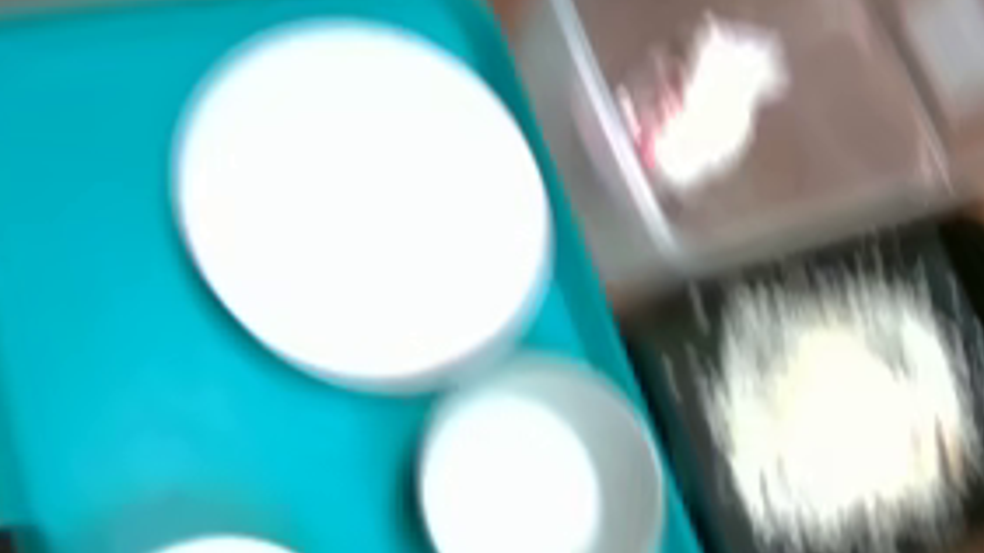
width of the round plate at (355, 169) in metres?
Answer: 0.181 m, roughly.
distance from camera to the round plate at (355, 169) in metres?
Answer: Maybe 0.586 m.
